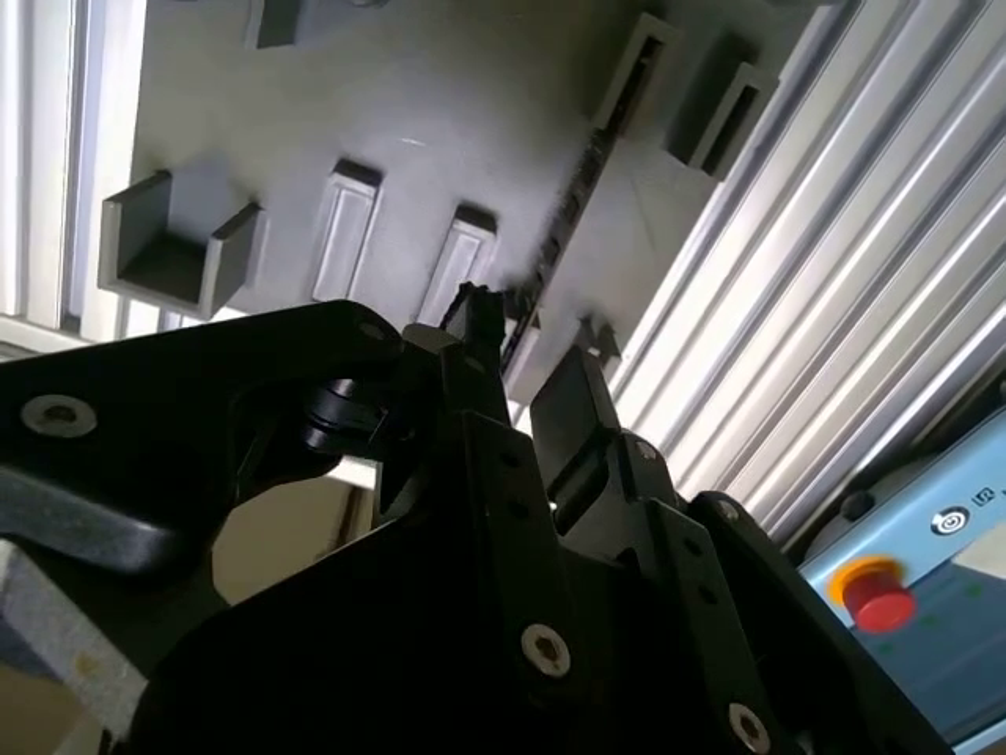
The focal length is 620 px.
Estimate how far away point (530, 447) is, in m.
0.09
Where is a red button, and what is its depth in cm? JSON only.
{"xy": [882, 606], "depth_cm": 28.8}
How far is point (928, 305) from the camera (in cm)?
27.3
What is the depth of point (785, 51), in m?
0.21
